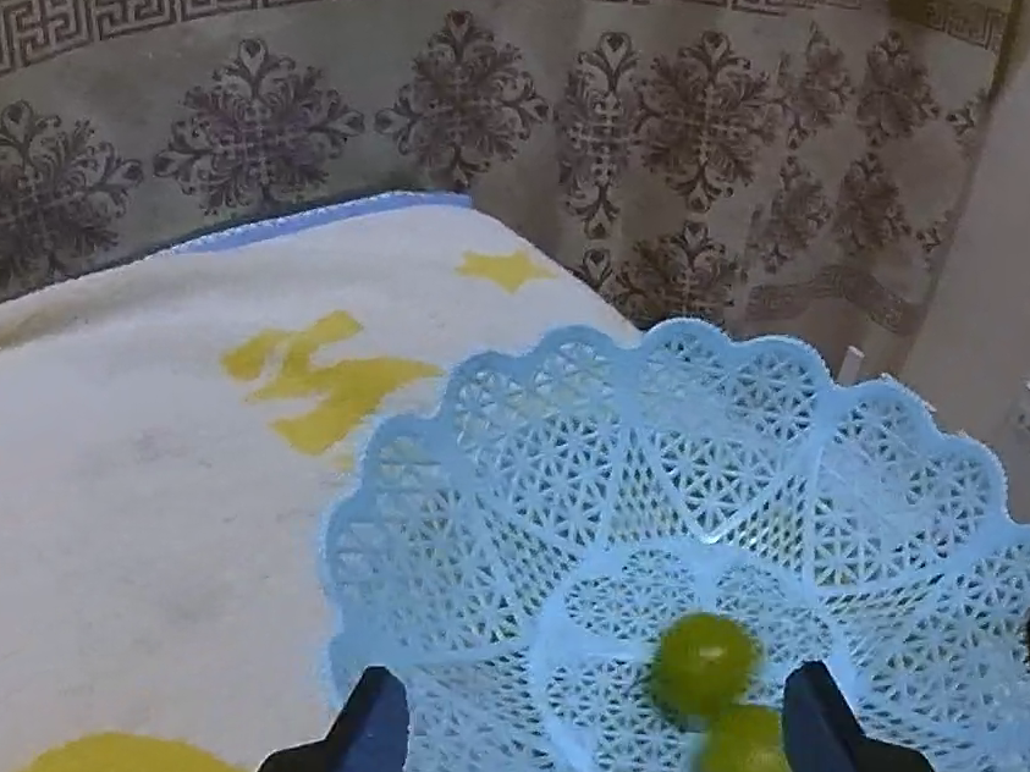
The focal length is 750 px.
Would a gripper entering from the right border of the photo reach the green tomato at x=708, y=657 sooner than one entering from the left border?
yes

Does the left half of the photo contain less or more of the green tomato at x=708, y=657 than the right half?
less

